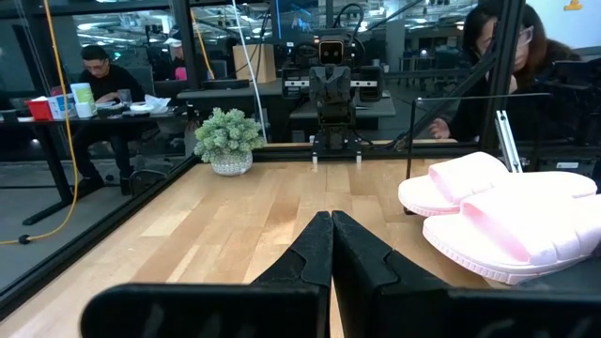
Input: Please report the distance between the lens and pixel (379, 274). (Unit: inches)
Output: Its depth is about 2.5 in.
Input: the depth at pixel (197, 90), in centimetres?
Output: Close to 116.3 cm.
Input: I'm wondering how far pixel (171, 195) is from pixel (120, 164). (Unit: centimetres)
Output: I'd say 270.0 cm.
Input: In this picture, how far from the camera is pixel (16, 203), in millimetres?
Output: Around 2767 mm.
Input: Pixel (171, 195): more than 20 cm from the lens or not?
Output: Yes
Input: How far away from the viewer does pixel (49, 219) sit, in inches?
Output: Estimated at 96.7 in.
